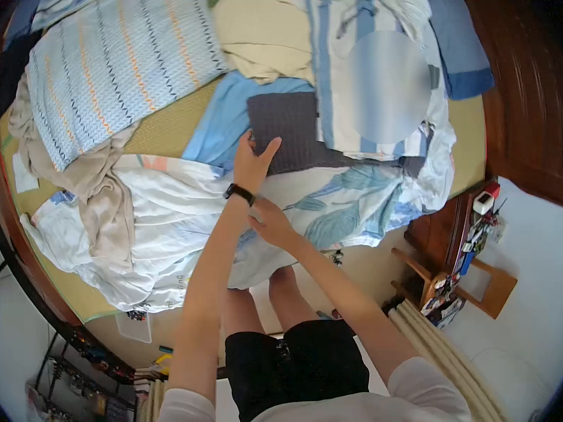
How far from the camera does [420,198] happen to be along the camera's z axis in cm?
63.3

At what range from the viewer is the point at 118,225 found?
0.415m

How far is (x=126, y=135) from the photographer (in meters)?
0.366

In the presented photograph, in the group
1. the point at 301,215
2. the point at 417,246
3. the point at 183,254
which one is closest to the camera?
the point at 183,254

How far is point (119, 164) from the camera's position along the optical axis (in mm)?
378

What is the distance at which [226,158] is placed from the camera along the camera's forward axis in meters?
0.448

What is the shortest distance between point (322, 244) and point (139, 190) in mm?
481

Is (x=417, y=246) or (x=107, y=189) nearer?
(x=107, y=189)

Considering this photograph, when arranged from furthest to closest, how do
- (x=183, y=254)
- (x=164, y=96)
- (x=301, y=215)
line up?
(x=301, y=215)
(x=183, y=254)
(x=164, y=96)

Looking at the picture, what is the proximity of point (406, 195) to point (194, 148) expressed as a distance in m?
0.613

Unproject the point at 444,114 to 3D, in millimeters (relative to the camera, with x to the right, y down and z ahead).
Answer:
(554, -325, 519)

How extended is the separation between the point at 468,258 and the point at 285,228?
1115 mm

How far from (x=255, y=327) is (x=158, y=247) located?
33.9cm

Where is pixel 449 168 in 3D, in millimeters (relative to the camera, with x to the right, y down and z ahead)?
(621, -159, 609)

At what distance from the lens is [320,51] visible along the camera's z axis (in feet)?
1.222

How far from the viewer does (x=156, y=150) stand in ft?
1.380

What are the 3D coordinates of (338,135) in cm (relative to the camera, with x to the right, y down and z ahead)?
(12.0, -15.7, 42.5)

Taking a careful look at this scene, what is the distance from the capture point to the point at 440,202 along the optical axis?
64.8 cm

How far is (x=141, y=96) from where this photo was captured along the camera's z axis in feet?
1.054

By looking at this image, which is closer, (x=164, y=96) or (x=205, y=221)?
(x=164, y=96)

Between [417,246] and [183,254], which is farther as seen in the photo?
[417,246]

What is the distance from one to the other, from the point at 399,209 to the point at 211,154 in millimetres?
567

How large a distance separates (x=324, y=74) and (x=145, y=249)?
0.584 meters
